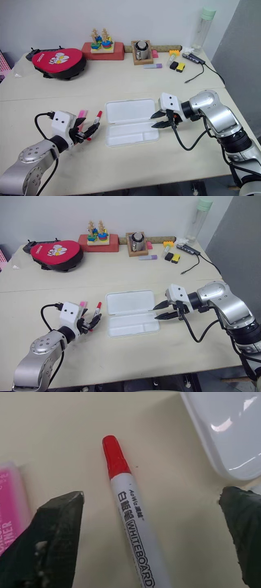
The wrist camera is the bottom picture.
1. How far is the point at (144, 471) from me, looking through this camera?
~16.1 cm
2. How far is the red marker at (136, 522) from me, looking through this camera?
~13.3 cm
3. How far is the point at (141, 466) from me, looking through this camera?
~16.3 cm
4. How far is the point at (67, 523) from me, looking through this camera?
~8.4 cm
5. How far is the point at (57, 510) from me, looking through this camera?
~8.2 cm
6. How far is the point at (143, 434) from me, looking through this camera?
~17.6 cm
